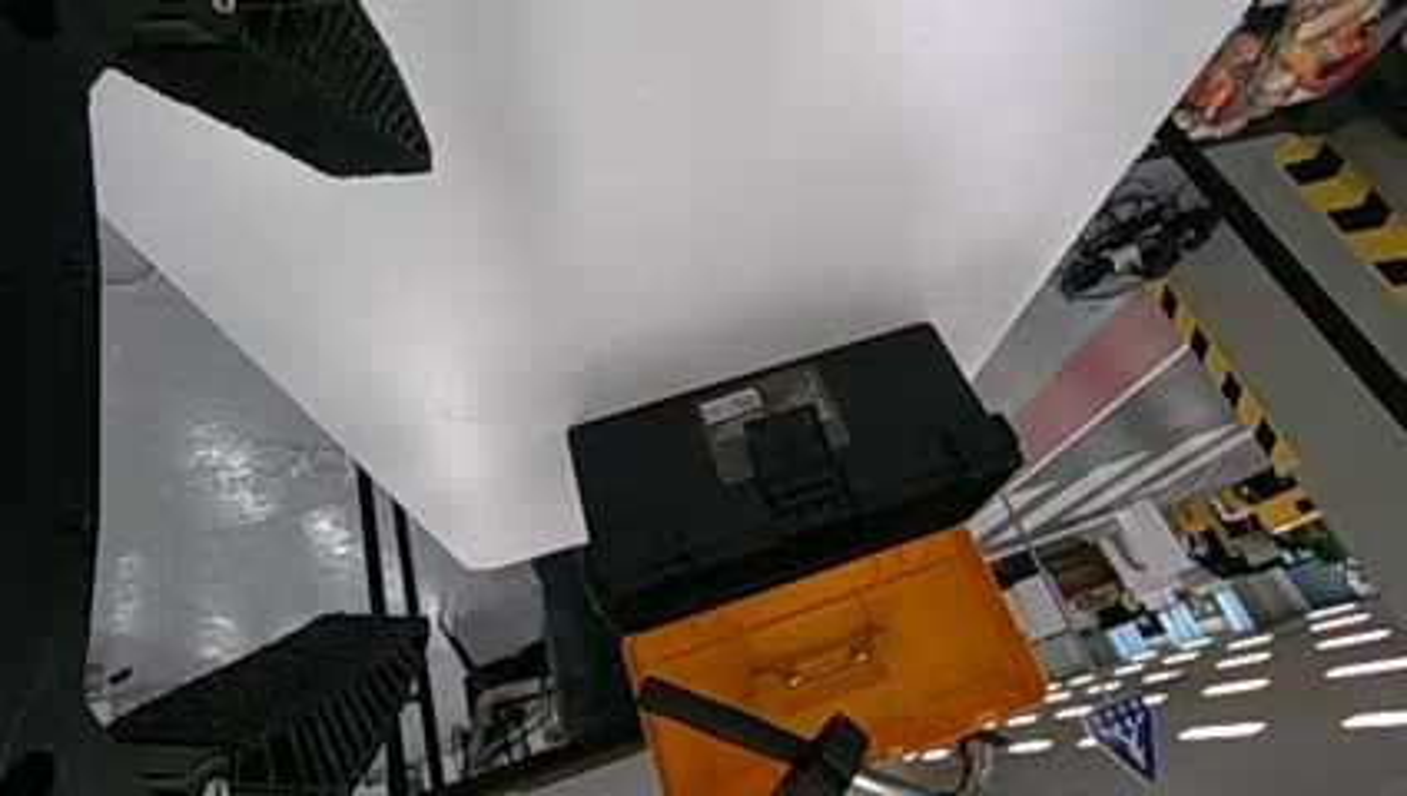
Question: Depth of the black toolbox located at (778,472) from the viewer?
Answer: 55.1 centimetres

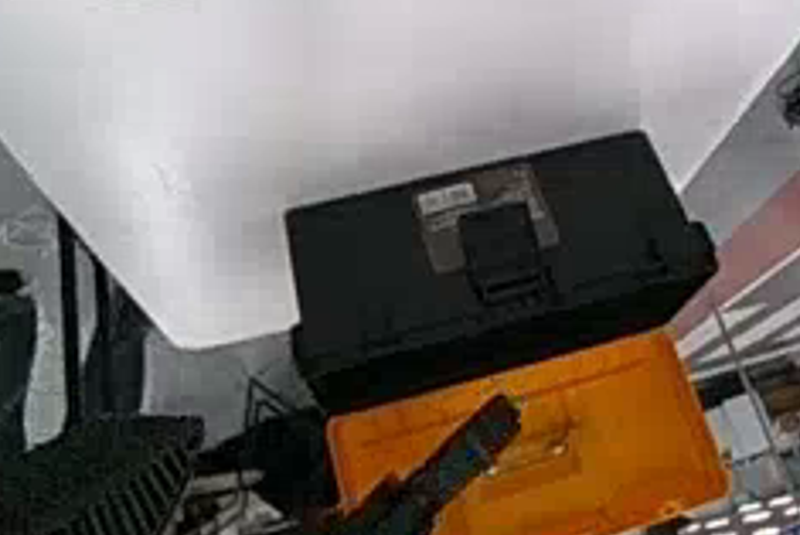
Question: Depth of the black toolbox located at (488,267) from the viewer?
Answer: 59.1 centimetres

